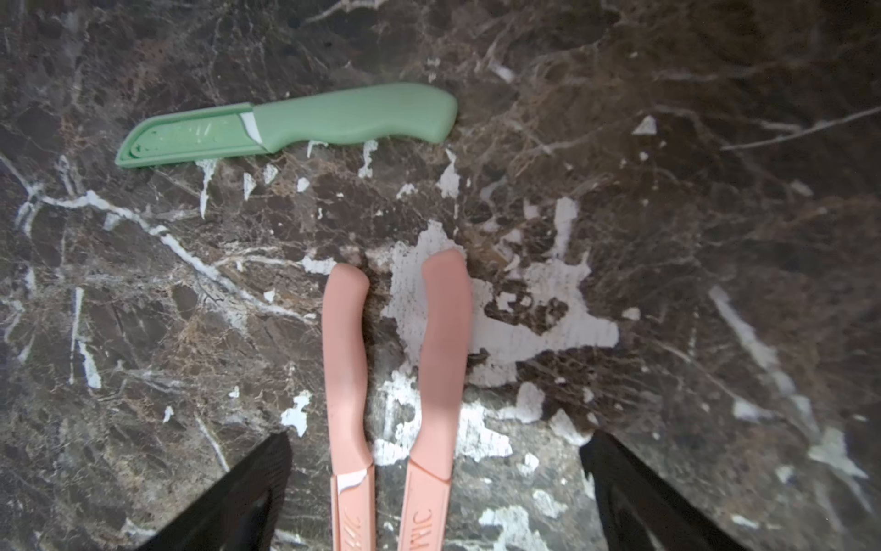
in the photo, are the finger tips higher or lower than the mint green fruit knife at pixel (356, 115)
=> lower
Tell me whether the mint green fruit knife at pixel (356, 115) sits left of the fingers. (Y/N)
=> Y
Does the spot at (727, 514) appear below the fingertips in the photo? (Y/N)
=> Y
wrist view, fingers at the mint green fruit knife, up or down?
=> up
